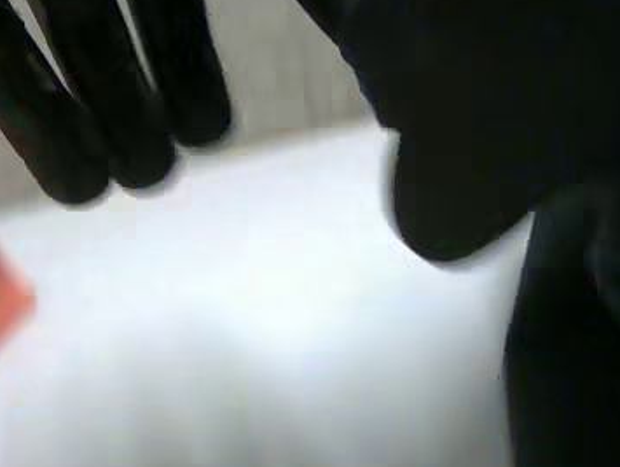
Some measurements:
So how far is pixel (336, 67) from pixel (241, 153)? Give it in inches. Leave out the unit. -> 4.5
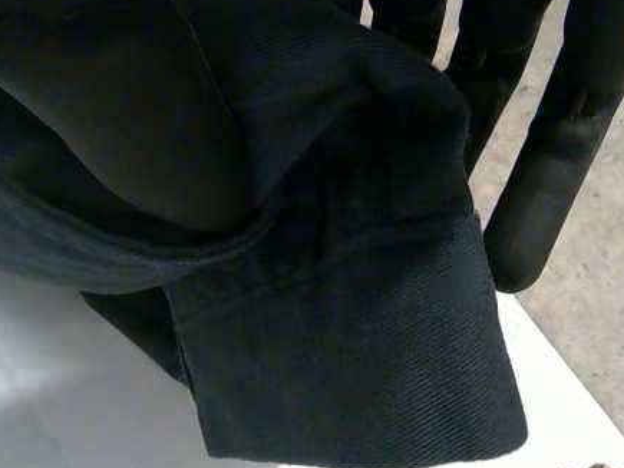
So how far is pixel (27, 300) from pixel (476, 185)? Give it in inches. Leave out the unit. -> 20.7
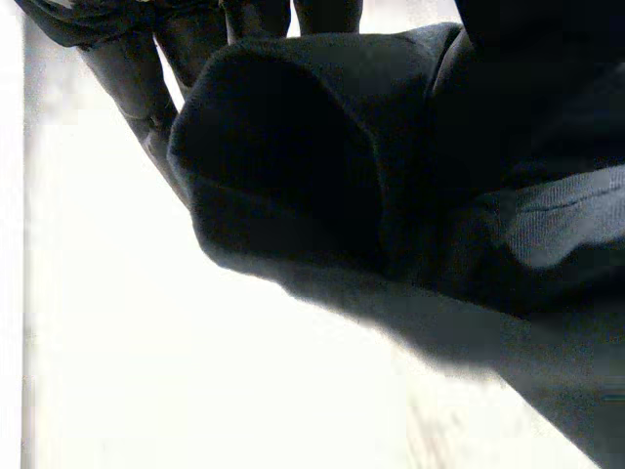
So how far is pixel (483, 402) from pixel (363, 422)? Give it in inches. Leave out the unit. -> 8.0
